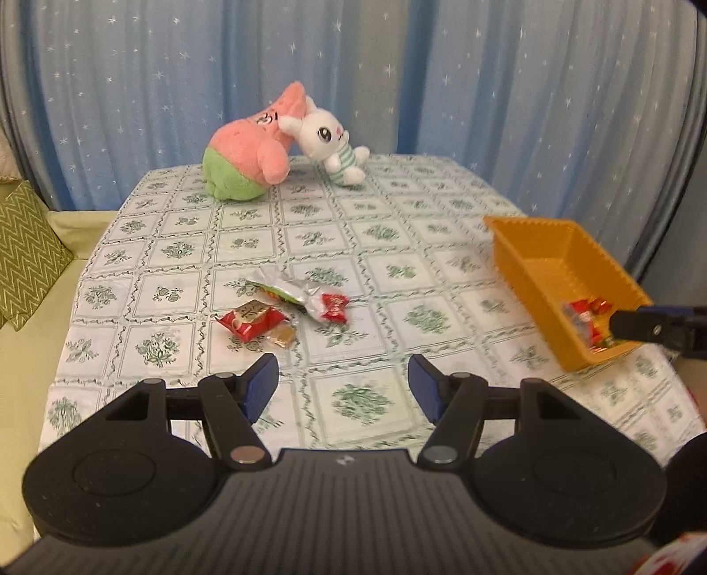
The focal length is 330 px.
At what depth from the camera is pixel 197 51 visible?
26.20 inches

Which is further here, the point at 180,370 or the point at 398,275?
the point at 398,275

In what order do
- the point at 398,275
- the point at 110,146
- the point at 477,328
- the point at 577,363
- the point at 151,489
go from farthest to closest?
the point at 110,146 → the point at 398,275 → the point at 477,328 → the point at 577,363 → the point at 151,489

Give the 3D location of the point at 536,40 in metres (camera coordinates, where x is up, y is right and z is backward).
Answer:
(0.666, 0.534, -0.622)

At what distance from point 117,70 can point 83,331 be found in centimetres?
84.8

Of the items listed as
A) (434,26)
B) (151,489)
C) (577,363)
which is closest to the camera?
(151,489)

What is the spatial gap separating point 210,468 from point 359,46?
33.31 inches

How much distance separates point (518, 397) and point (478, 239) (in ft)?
1.54

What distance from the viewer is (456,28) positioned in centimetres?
63.4

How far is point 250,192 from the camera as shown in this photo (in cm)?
52.2

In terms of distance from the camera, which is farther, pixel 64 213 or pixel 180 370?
pixel 64 213

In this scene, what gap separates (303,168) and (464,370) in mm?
544

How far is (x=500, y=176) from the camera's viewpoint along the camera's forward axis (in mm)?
921

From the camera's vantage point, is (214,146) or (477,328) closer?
(477,328)

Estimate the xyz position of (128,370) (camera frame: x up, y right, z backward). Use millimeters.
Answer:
(-93, -222, -279)

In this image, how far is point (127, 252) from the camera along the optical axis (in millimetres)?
418

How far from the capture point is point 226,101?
2.655ft

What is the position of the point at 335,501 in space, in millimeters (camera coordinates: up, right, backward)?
(-38, -2, -48)

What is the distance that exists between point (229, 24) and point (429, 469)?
1.01m

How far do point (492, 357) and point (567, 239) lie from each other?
0.31 meters

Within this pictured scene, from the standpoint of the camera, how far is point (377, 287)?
40.7cm

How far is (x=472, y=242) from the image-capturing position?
502 mm

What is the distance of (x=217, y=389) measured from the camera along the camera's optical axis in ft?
0.29
